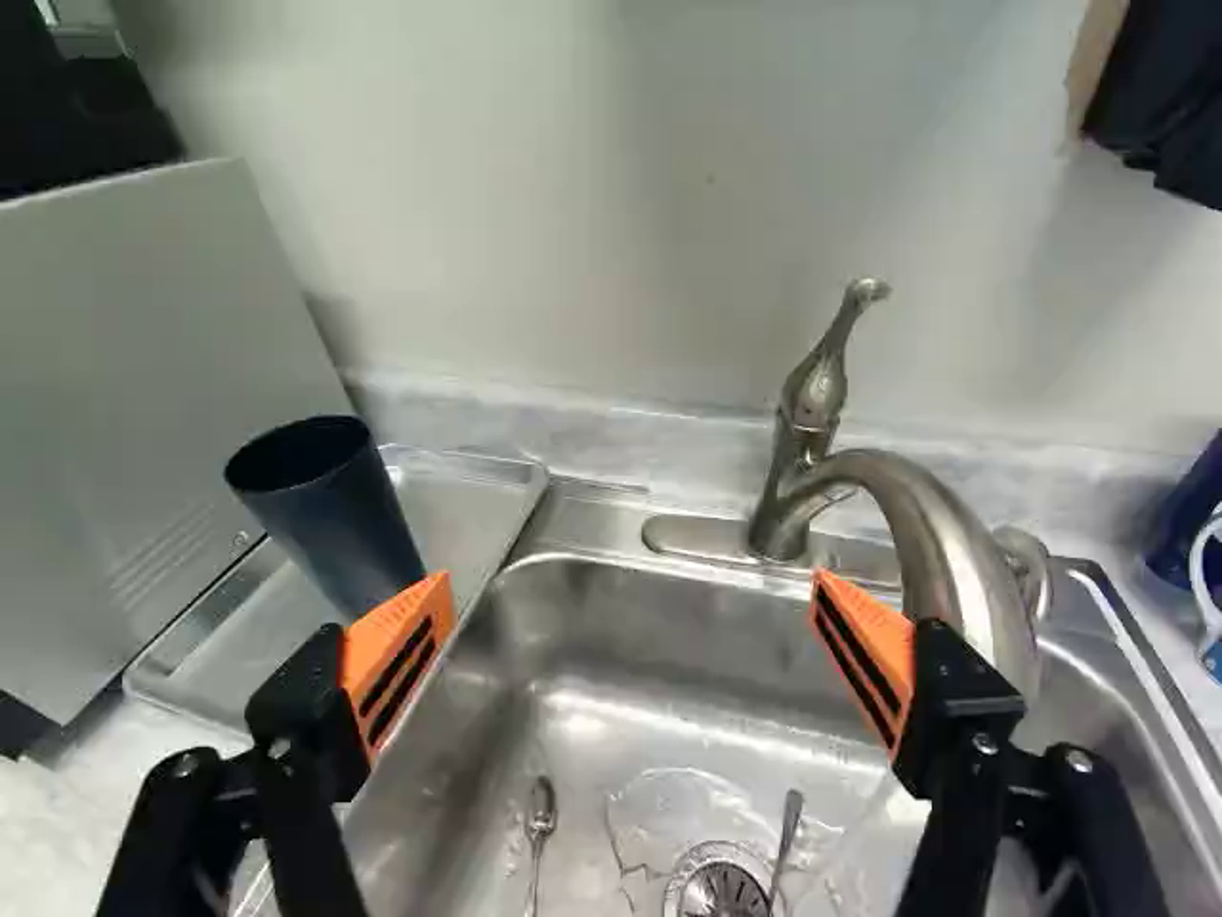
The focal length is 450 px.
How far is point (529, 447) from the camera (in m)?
0.535
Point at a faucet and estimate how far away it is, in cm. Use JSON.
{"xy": [990, 591], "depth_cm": 18.2}
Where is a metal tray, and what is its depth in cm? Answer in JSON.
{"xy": [468, 501], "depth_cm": 50.4}
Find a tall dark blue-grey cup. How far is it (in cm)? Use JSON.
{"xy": [294, 469], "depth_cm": 33.4}
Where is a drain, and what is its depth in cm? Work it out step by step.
Pixel: (715, 883)
Edges: (671, 879), (758, 879)
Span in pixels = 758 - 671 = 87 px
True span ~ 8.2 cm
Distance from the camera = focal length * true span / span in pixels = 450 * 8.2 / 87 = 42.4 cm
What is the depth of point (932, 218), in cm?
34.2
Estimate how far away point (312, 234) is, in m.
0.459
